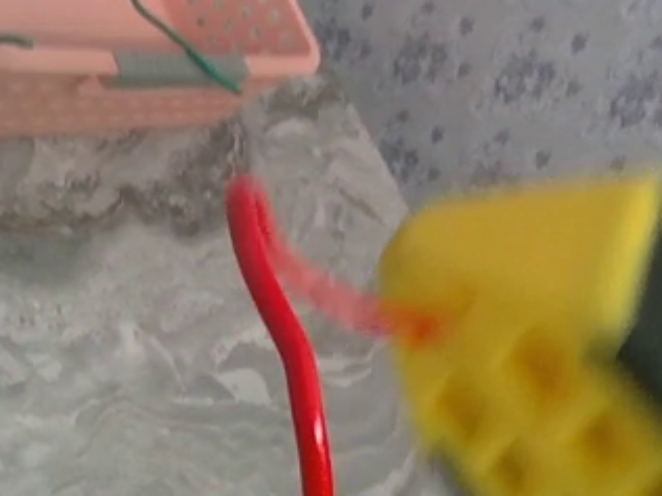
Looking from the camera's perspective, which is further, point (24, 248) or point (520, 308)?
point (24, 248)

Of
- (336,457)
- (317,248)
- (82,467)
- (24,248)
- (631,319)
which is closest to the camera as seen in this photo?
(631,319)

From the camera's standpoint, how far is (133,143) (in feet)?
1.427

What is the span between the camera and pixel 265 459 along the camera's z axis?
0.410m

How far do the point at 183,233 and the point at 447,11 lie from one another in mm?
309

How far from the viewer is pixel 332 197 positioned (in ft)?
1.782

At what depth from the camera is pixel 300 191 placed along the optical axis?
522mm

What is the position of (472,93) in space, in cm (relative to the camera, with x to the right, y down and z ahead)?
(10.8, -11.9, 63.5)

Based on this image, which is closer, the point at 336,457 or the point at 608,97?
the point at 336,457

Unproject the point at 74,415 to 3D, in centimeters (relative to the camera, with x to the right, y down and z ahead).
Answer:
(-10.9, 7.1, 34.5)

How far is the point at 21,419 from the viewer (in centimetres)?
32.7

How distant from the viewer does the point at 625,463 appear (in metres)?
0.110

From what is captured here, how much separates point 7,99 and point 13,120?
0.087 feet

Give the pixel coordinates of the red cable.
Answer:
(296, 367)

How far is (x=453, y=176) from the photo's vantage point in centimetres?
66.0

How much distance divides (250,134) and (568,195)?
40.0cm

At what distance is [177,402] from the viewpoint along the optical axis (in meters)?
0.386

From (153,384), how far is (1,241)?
0.095 m
